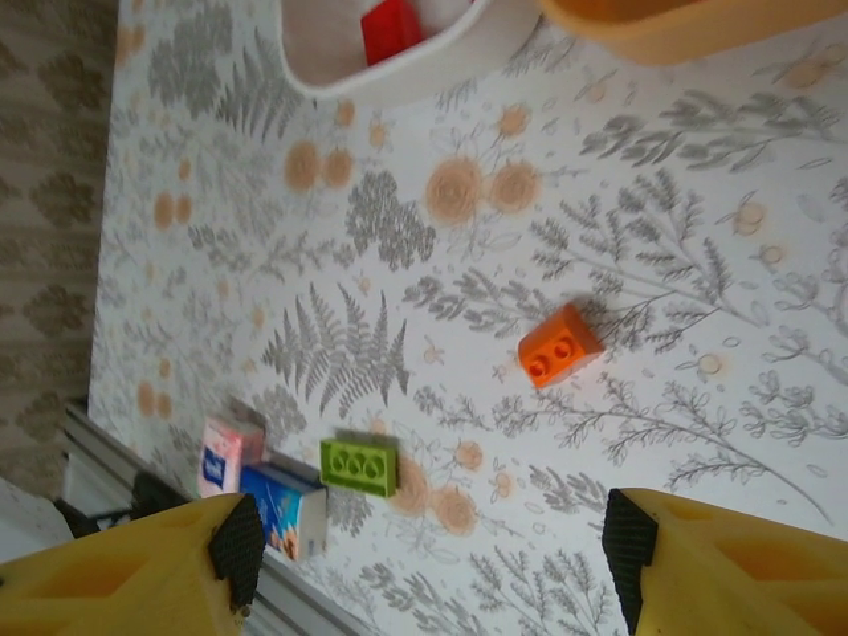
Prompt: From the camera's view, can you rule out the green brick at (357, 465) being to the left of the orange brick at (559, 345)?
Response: No.

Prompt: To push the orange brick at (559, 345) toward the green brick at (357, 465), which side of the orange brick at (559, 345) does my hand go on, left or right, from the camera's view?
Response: Right.

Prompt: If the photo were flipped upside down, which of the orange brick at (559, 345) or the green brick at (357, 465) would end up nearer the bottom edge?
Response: The orange brick.

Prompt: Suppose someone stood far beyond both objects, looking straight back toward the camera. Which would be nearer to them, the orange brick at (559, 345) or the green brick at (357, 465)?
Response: The green brick.

